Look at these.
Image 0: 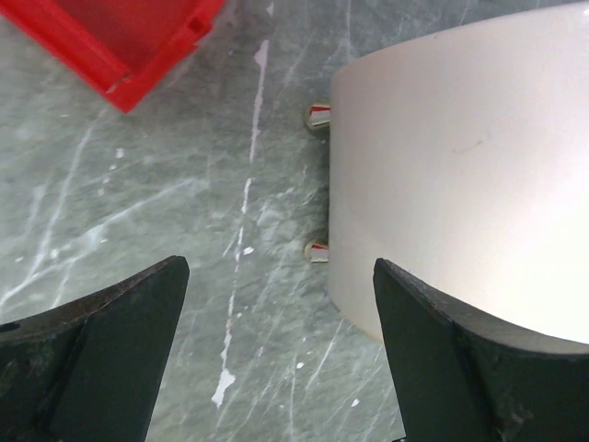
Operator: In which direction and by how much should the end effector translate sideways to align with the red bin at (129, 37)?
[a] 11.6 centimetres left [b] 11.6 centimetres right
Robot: a
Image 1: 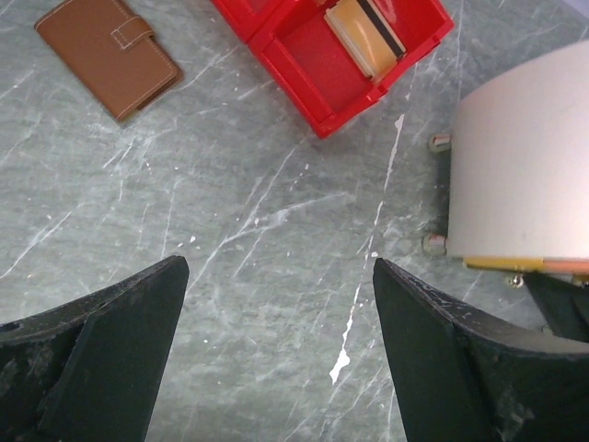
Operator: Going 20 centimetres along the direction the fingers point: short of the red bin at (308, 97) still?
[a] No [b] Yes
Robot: b
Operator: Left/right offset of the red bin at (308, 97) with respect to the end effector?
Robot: 1.1 centimetres right
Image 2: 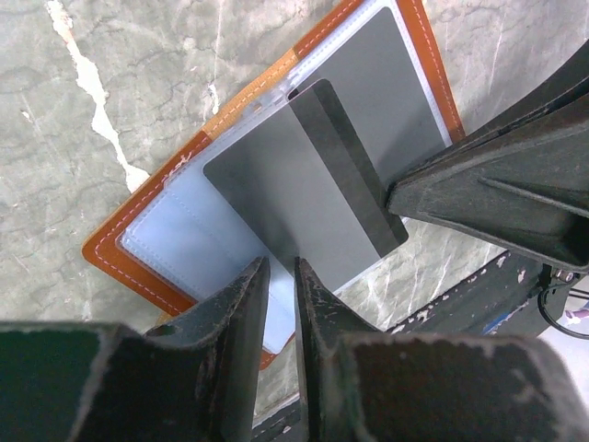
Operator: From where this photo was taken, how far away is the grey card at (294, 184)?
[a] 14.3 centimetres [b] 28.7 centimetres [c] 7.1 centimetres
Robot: a
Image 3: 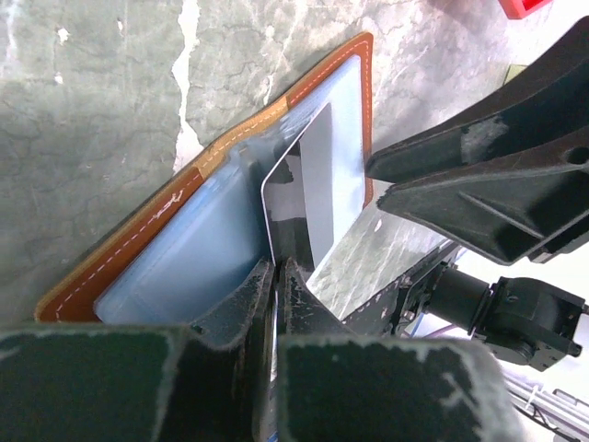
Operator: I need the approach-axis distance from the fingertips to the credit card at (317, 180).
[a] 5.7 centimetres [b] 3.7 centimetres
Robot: b
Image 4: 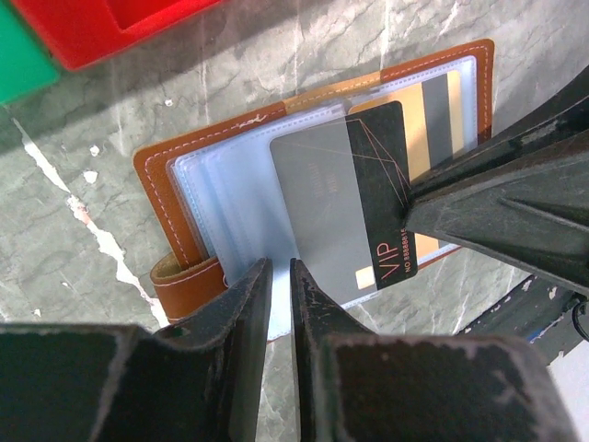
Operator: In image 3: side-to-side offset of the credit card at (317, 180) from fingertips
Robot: 0.9 centimetres right
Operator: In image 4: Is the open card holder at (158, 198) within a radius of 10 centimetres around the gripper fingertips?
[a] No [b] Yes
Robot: b
